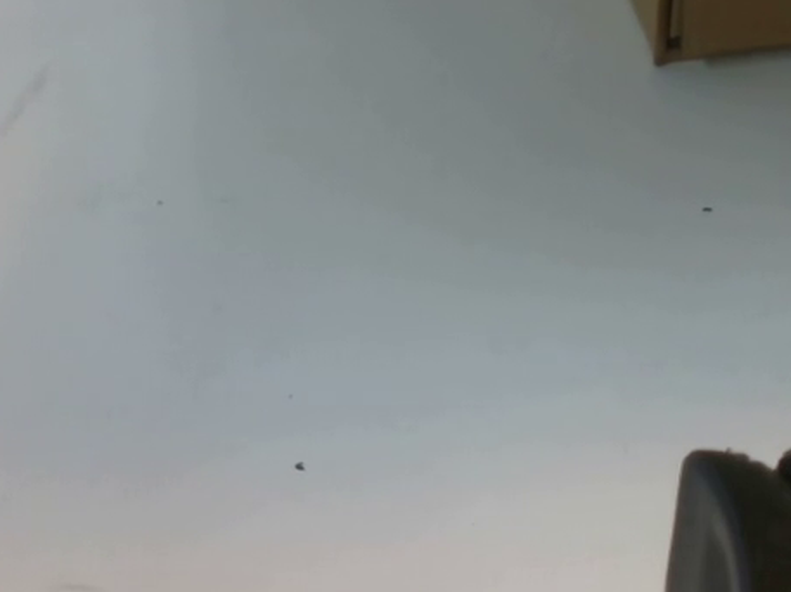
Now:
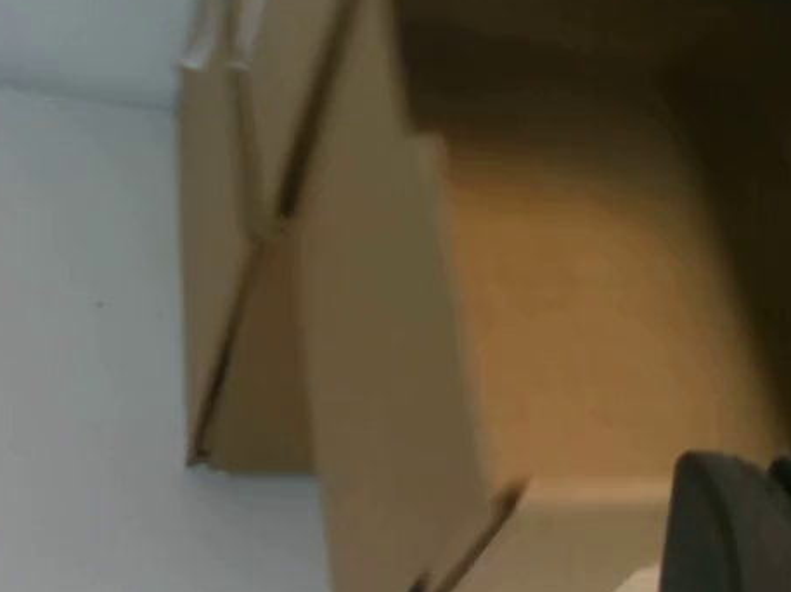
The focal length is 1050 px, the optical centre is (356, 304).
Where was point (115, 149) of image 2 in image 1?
out of view
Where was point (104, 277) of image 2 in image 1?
out of view
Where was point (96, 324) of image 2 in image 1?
out of view
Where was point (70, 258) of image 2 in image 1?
out of view
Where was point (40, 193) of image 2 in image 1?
out of view
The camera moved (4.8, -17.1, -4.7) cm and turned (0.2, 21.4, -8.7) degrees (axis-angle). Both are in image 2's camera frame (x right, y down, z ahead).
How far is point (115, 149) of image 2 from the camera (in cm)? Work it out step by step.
In image 1: out of view, so can't triangulate
Depth: about 53.3 cm
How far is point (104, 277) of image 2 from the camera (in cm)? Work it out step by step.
In image 1: out of view, so can't triangulate
Depth: about 46.1 cm
